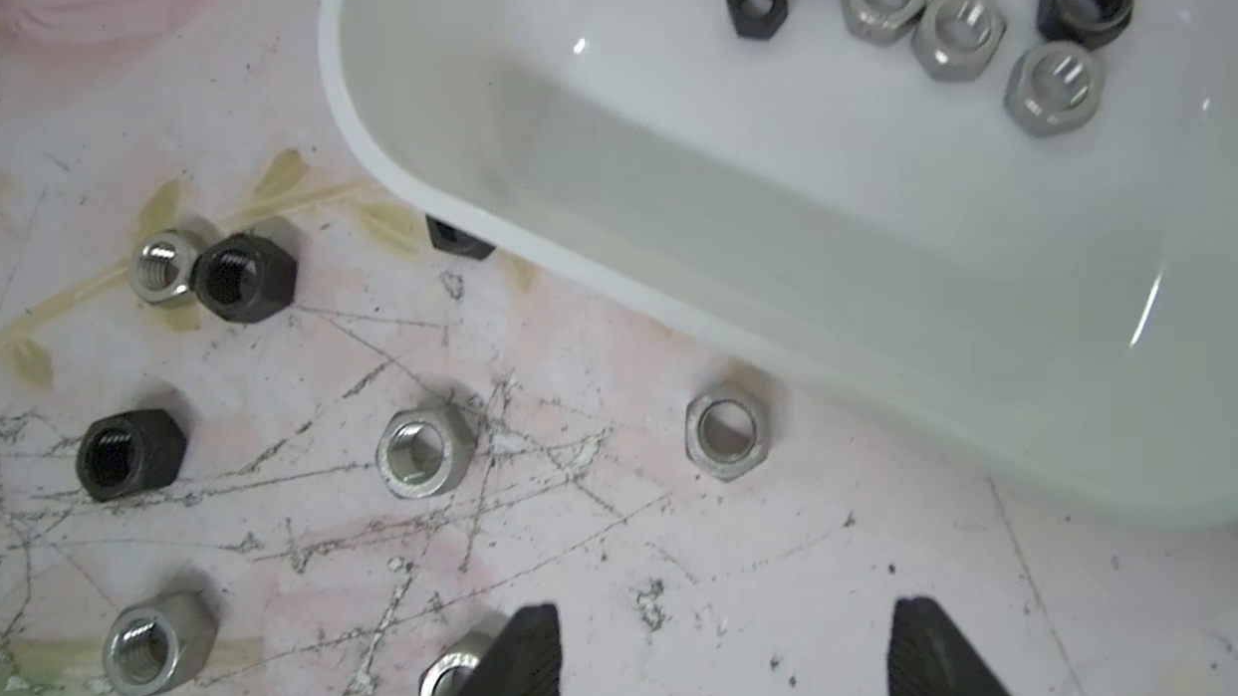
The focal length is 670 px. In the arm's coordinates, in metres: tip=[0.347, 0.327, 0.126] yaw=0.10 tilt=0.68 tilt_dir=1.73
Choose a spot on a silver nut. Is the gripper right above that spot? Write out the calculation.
Silver nut: at (160, 640)
Spot straight below the gripper: (738, 527)
Gap right in the picture ≈ -0.174 m
Gap up in the picture ≈ -0.035 m
Picture right, in the arm's axes = (cos(yaw), sin(yaw)) = (cos(0.10), sin(0.10)) = (0.995, 0.100)
Picture up, in the arm's axes = (-sin(yaw), cos(yaw)) = (-0.100, 0.995)
Move = gap right × picture right + gap up × picture up = -0.174 × (0.995, 0.100) + (-0.035) × (-0.100, 0.995) = (-0.170, -0.052) m
Target = tip + move = (0.347, 0.327) + (-0.170, -0.052) = (0.177, 0.275) m
Distance to move = √((-0.170)² + (-0.052)²) = 0.178 m
Lined up (within 0.02 m)? 0.178 ≥ 0.02, so no
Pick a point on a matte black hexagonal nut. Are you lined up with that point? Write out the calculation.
Matte black hexagonal nut: at (126, 450)
Spot straight below the gripper: (738, 527)
Gap right in the picture ≈ -0.191 m
Gap up in the picture ≈ 0.017 m
Picture right, in the arm's axes = (cos(yaw), sin(yaw)) = (cos(0.10), sin(0.10)) = (0.995, 0.100)
Picture up, in the arm's axes = (-sin(yaw), cos(yaw)) = (-0.100, 0.995)
Move = gap right × picture right + gap up × picture up = -0.191 × (0.995, 0.100) + 0.017 × (-0.100, 0.995) = (-0.192, -0.002) m
Target = tip + move = (0.347, 0.327) + (-0.192, -0.002) = (0.155, 0.325) m
Distance to move = √((-0.192)² + (-0.002)²) = 0.192 m
Lined up (within 0.02 m)? 0.192 ≥ 0.02, so no
